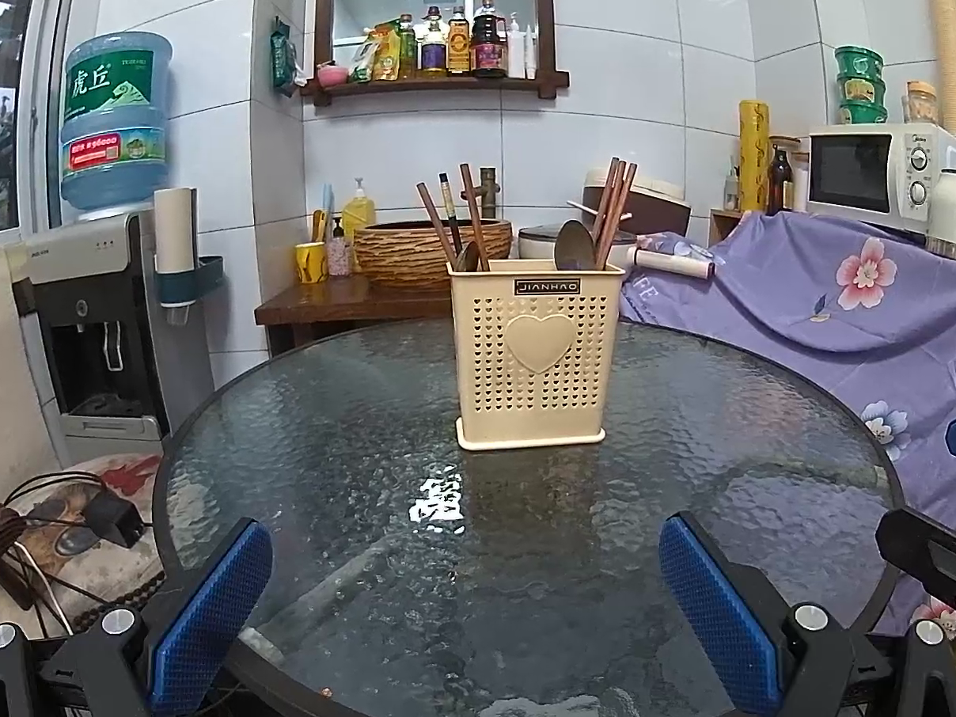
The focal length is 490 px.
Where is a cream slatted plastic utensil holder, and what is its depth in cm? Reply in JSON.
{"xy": [536, 330], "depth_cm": 38.5}
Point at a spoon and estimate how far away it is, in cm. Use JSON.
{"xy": [575, 252], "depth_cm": 40.7}
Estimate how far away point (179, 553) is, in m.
0.285
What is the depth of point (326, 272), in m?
1.295
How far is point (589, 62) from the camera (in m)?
1.221
